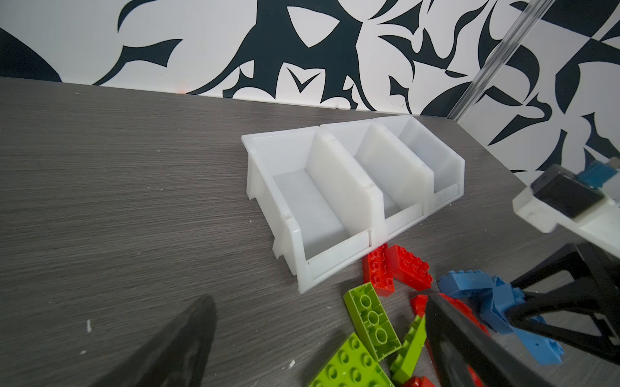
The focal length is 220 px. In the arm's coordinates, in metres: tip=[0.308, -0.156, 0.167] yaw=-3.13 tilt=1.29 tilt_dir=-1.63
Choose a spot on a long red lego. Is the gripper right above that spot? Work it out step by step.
Long red lego: pixel (408, 269)
Where the gripper would land: (270, 374)
Offset right in the image ≈ 0.157 m
Offset up in the image ≈ 0.099 m
Image right, in the arm's axes = (cos(yaw), sin(yaw)) = (cos(-3.13), sin(-3.13)) = (-1.000, -0.012)
Image up, in the arm's axes = (-sin(yaw), cos(yaw)) = (0.012, -1.000)
Move = offset right * image right + offset up * image up = 0.157 * (-1.000, -0.012) + 0.099 * (0.012, -1.000) = (-0.156, -0.101) m
Target = tip + move = (0.308, -0.156) + (-0.156, -0.101) = (0.152, -0.257) m
Length of the move = sqrt((-0.156)^2 + (-0.101)^2) = 0.186 m
Lined up (within 0.02 m)? 0.186 >= 0.02, so no
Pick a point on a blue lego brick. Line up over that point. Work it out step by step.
Blue lego brick: pixel (461, 284)
Where the gripper would land: (270, 374)
Offset right in the image ≈ 0.230 m
Offset up in the image ≈ 0.088 m
Image right, in the arm's axes = (cos(yaw), sin(yaw)) = (cos(-3.13), sin(-3.13)) = (-1.000, -0.012)
Image up, in the arm's axes = (-sin(yaw), cos(yaw)) = (0.012, -1.000)
Move = offset right * image right + offset up * image up = 0.230 * (-1.000, -0.012) + 0.088 * (0.012, -1.000) = (-0.229, -0.091) m
Target = tip + move = (0.308, -0.156) + (-0.229, -0.091) = (0.079, -0.247) m
Length of the move = sqrt((-0.229)^2 + (-0.091)^2) = 0.246 m
Lined up before the move (within 0.02 m)? 0.246 >= 0.02, so no
